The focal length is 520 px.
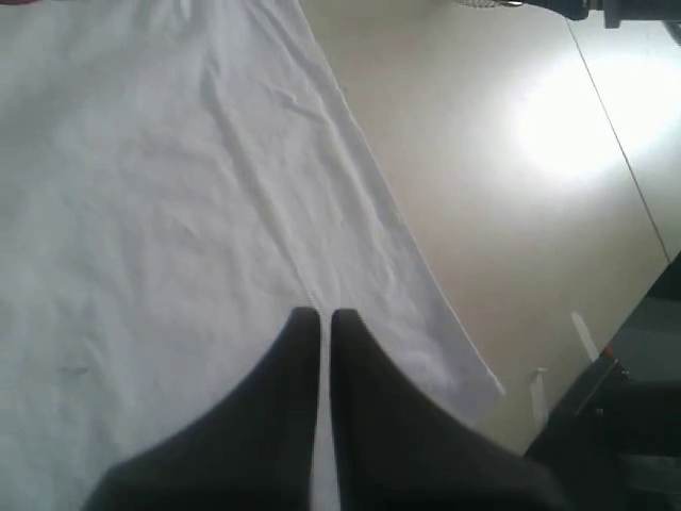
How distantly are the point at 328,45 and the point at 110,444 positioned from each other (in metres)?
0.33

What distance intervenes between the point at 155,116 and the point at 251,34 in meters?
0.11

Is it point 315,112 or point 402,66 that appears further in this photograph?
point 402,66

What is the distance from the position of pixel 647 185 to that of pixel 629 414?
0.42 meters

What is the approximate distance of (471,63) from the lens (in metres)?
0.56

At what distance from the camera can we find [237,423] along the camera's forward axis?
0.245ft

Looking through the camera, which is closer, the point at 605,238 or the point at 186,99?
the point at 186,99

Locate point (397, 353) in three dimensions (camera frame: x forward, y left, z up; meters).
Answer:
(0.389, -0.044, -0.091)

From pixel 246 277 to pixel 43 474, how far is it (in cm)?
14.3

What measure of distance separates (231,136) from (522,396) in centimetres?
33.8

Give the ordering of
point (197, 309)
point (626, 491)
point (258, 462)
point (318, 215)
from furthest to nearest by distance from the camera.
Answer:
point (626, 491)
point (318, 215)
point (197, 309)
point (258, 462)

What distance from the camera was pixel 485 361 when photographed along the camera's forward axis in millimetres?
451

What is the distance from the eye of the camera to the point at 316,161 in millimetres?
388

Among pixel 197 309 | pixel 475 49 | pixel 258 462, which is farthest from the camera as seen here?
pixel 475 49

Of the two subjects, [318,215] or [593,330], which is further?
[593,330]

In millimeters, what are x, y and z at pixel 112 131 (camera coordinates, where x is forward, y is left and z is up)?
(298, 127, 57)

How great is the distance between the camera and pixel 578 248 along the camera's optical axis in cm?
59.5

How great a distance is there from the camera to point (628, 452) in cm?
47.3

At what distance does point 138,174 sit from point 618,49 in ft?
2.69

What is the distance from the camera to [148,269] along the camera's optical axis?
29.2cm

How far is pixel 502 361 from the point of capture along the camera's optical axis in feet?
1.53

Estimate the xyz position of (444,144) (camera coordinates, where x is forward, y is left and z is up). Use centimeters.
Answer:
(49.3, -10.0, 8.2)

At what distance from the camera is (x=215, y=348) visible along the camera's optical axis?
305 mm
